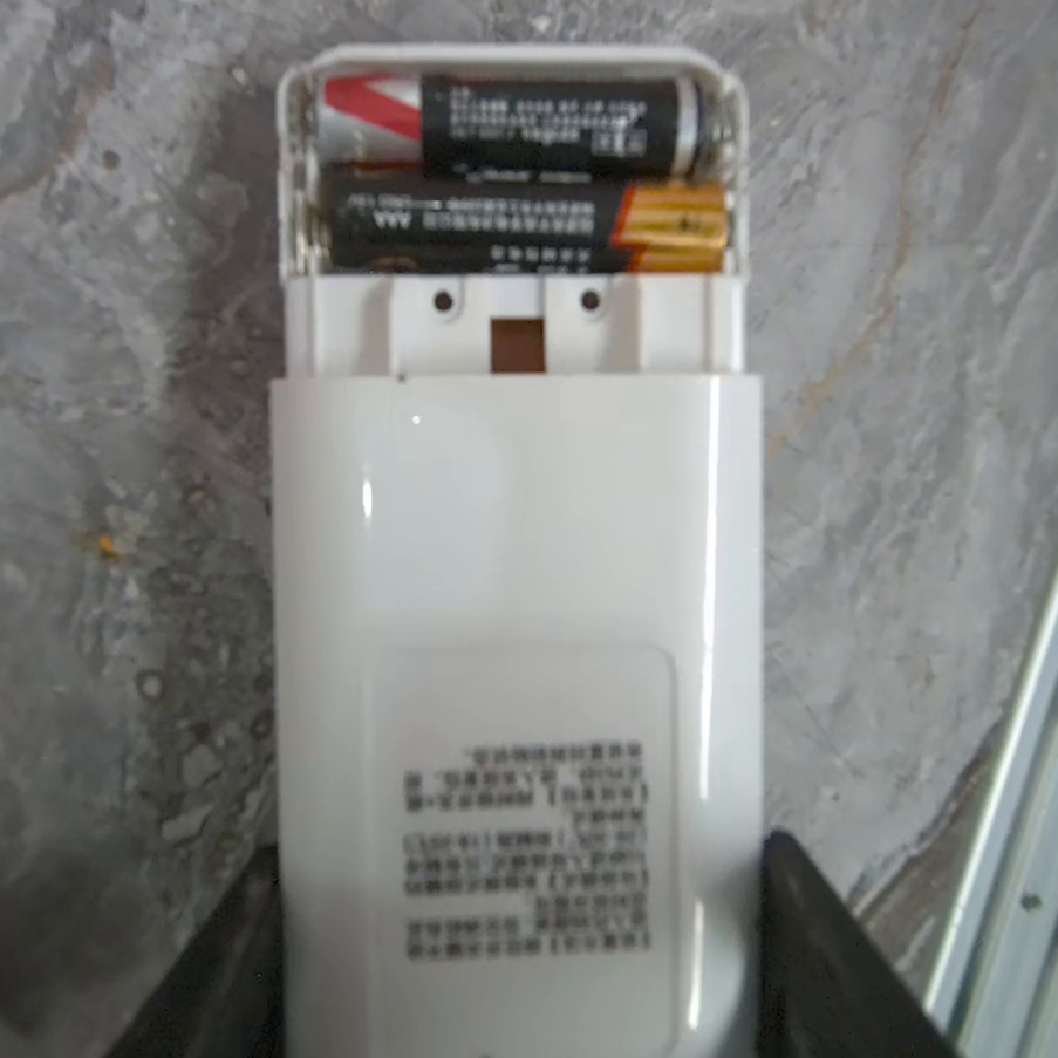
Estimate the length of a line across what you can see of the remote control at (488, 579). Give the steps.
True span: about 5.2 cm
Edges: (275, 581), (762, 578)
Span in pixels = sqrt((762 - 275)^2 + (581 - 578)^2) = 487 px
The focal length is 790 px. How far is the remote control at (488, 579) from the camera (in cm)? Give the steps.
Distance = focal length * true span / span in pixels = 790 * 5.2 / 487 = 8.4 cm
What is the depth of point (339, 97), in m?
0.085
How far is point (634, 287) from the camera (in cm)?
8.6
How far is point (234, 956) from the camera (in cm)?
7.5
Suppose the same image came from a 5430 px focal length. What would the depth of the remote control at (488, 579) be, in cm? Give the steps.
Distance = focal length * true span / span in pixels = 5430 * 5.2 / 487 = 58.0 cm
